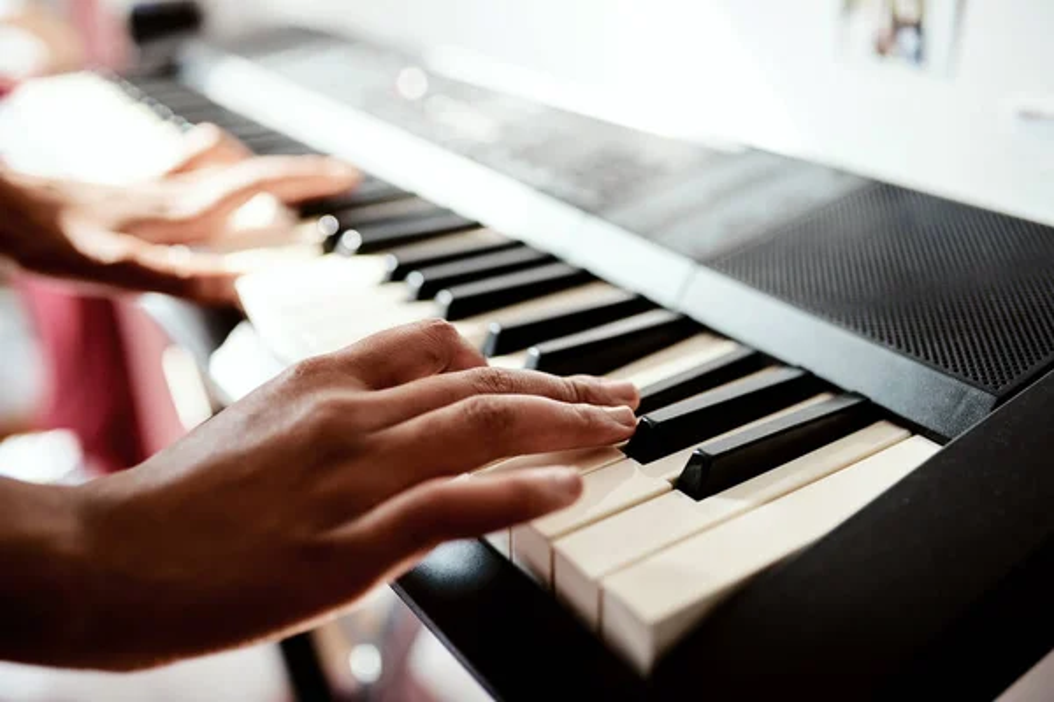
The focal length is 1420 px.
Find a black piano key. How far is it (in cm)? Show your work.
Pixel: (719, 413)
Opposite edges: (626, 448), (815, 378)
Apparent size = √((815 - 626)² + (448 - 378)²) = 202 px
Real size ≈ 6.2 cm
Depth = focal length × real size / apparent size = 1420 × 6.2 / 202 = 43.6 cm
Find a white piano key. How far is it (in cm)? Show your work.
Pixel: (691, 516)
Opposite edges: (554, 580), (902, 429)
Apparent size = √((902 - 554)² + (580 - 429)²) = 379 px
Real size ≈ 10.2 cm
Depth = focal length × real size / apparent size = 1420 × 10.2 / 379 = 38.2 cm
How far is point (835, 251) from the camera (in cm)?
50.8
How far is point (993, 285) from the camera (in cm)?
47.2
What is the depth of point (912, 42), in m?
0.556
